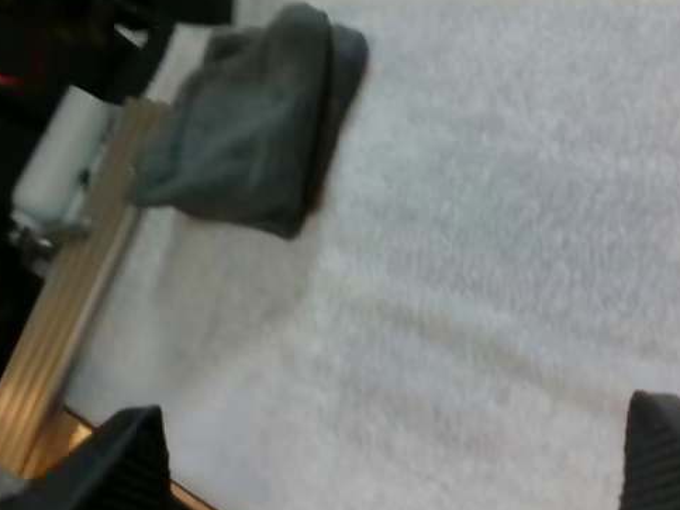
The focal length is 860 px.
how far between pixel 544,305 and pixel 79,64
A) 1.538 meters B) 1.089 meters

B) 1.089 meters

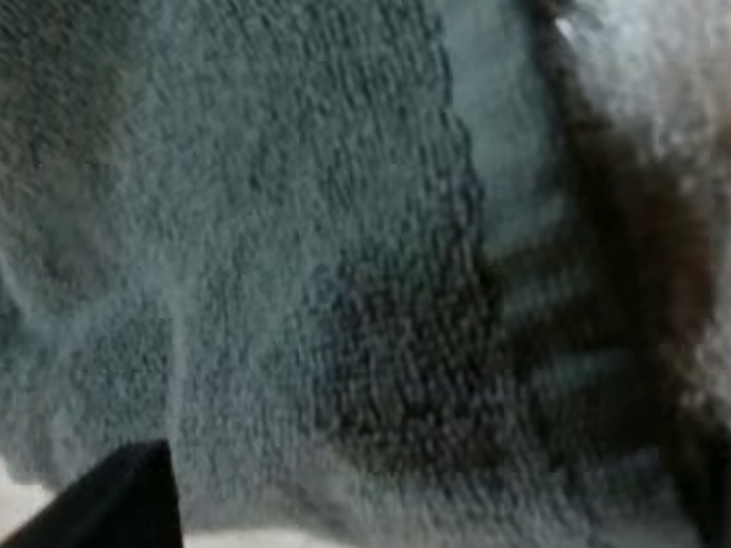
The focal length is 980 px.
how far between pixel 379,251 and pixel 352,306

0.009 meters

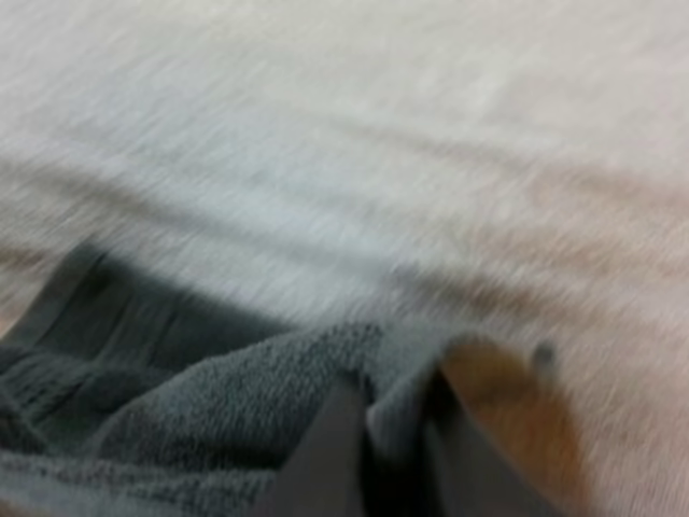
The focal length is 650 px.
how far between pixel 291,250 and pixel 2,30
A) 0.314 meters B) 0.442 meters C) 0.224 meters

C) 0.224 meters

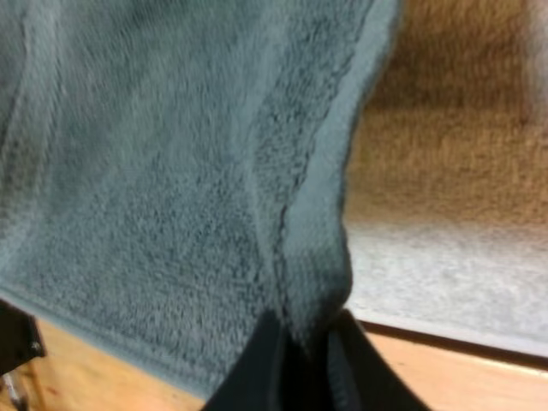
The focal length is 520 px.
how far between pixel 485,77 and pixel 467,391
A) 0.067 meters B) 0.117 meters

B) 0.117 meters

